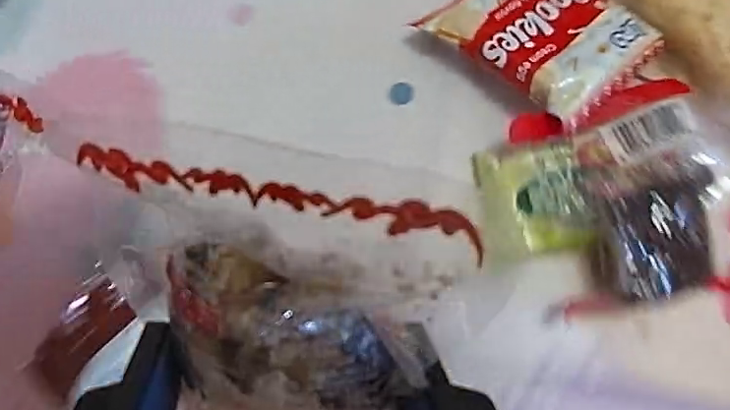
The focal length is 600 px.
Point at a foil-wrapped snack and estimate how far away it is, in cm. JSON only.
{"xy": [293, 368], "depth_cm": 9.8}
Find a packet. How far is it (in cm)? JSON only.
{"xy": [534, 27], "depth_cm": 20.8}
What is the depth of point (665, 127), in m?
0.190
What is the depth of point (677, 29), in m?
0.193
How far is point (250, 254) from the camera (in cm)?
10.8
